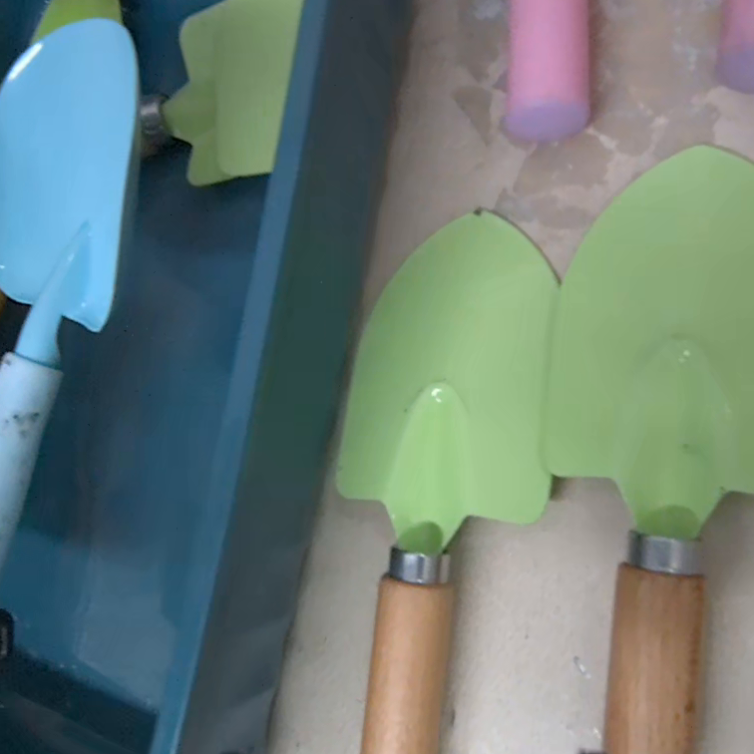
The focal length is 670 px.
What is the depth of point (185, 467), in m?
0.27
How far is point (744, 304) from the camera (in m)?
0.19
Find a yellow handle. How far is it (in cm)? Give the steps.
Pixel: (412, 608)
Edges: (363, 727), (440, 735)
Size in pixels = sqrt((440 - 363)**2 + (735 - 727)**2) = 77 px
Real size ~ 2.2 cm
Depth = focal length * real size / size in pixels = 670 * 2.2 / 77 = 19.1 cm
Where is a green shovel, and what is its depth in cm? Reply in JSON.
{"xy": [697, 309], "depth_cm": 19.1}
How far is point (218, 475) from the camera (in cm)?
17.4
